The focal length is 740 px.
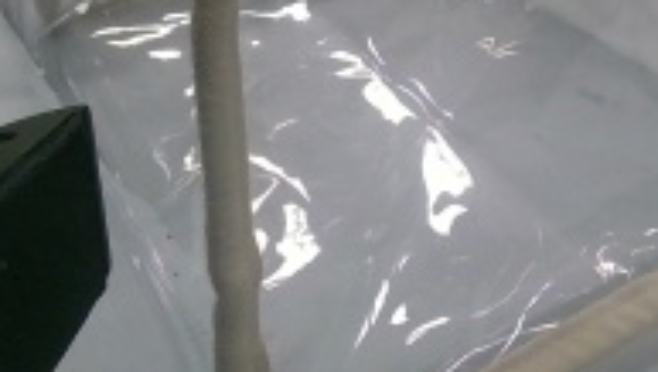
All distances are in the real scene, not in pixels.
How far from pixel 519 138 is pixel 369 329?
0.10 meters

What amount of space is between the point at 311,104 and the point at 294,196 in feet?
0.17

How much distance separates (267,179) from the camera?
24.2 cm

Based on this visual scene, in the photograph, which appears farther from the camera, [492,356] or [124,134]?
[124,134]

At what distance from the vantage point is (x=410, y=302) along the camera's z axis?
7.87 inches

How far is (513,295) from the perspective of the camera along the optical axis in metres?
0.20

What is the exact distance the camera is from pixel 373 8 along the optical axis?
0.34 meters

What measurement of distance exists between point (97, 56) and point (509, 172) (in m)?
0.17

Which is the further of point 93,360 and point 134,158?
point 134,158

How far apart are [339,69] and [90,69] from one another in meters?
0.10

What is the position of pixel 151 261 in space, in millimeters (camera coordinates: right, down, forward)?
(-50, 21, 218)

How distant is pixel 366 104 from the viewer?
0.904 feet

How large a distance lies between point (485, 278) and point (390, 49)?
0.436 feet

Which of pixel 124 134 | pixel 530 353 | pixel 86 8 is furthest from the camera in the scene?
pixel 86 8

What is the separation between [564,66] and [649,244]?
104mm

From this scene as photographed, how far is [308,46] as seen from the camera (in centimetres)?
31.0

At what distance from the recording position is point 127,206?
0.781 feet

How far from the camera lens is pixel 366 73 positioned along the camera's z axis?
0.29 meters

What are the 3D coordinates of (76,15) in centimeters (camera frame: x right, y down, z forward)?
(-11.2, -7.7, 33.5)

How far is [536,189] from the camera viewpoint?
0.23m

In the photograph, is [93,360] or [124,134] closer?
[93,360]

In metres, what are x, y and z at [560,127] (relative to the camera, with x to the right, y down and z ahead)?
(0.083, -0.021, 0.257)

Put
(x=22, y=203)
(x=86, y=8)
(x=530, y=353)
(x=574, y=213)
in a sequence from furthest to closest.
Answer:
(x=86, y=8) > (x=574, y=213) > (x=530, y=353) > (x=22, y=203)
